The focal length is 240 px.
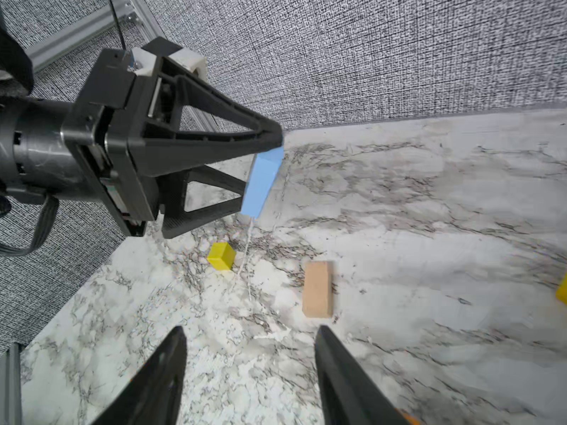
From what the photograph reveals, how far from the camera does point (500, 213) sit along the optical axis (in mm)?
285

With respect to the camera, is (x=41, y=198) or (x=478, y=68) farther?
(x=478, y=68)

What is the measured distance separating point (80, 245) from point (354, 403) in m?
0.729

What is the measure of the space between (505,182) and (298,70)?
15.79 inches

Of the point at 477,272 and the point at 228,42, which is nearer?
the point at 477,272

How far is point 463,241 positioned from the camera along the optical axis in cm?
28.0

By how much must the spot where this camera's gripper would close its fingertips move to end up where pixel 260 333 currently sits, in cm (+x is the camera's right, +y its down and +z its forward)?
(-1.5, 8.9, 19.6)

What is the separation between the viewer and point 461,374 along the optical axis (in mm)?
215

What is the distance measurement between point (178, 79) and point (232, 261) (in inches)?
11.61

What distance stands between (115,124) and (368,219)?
31.1 centimetres

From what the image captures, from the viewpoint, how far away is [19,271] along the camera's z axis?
463mm

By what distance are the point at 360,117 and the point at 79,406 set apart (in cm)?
67.2

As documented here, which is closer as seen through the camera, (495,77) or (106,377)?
(106,377)

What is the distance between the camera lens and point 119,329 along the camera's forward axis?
37.9 centimetres

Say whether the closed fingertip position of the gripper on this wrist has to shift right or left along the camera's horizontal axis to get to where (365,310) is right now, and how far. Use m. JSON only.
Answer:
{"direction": "right", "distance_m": 0.098}

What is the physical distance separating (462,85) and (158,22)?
70.2 cm

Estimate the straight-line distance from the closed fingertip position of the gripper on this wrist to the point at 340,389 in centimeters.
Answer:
3.7

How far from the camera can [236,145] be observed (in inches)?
4.87

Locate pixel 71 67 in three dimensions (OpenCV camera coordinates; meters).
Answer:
(-0.497, -0.319, 0.483)

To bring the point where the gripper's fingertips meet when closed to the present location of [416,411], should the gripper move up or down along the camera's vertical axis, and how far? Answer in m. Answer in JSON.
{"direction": "down", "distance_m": 0.099}

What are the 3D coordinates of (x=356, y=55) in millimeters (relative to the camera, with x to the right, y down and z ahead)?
(129, -269, 448)

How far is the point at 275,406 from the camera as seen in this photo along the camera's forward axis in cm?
24.0

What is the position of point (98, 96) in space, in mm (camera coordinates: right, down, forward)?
(-85, -50, 97)

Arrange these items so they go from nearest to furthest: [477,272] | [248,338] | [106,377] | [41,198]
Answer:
[41,198], [477,272], [248,338], [106,377]

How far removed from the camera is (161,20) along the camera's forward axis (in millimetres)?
577

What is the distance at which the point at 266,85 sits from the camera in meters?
0.585

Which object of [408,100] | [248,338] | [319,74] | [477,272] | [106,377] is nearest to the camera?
[477,272]
